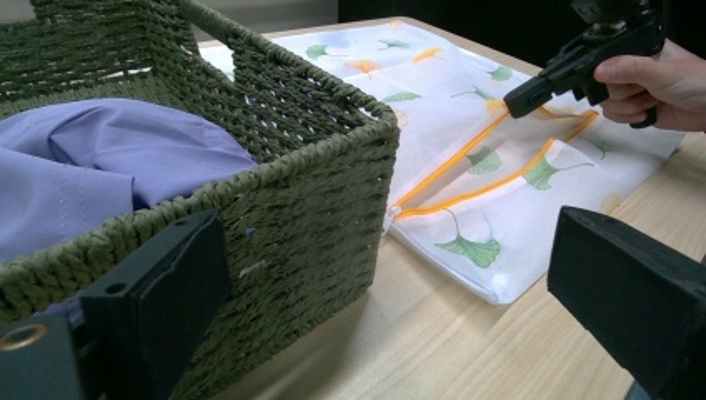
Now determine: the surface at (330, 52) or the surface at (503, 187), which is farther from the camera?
I think the surface at (330, 52).

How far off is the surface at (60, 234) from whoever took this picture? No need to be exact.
It's about 12 cm away.

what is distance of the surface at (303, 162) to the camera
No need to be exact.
Around 12 cm.

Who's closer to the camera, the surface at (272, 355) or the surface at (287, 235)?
The surface at (287, 235) is the nearer one.

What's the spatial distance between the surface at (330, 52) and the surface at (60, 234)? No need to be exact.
48 cm

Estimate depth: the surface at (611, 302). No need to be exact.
It's about 8 cm away.

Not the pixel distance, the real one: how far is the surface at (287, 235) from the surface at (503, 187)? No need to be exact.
24 cm or so.

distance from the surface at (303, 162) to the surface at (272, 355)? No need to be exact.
Around 12 cm.

